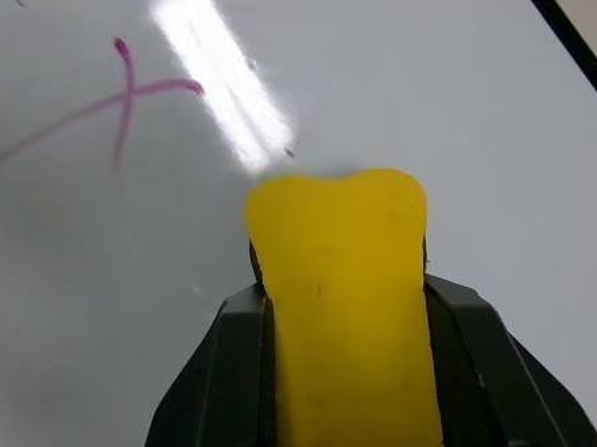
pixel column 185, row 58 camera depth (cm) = 12.5
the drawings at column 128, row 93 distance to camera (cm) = 12.4
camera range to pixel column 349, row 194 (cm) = 9.7
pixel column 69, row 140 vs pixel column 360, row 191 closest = pixel column 360, row 191
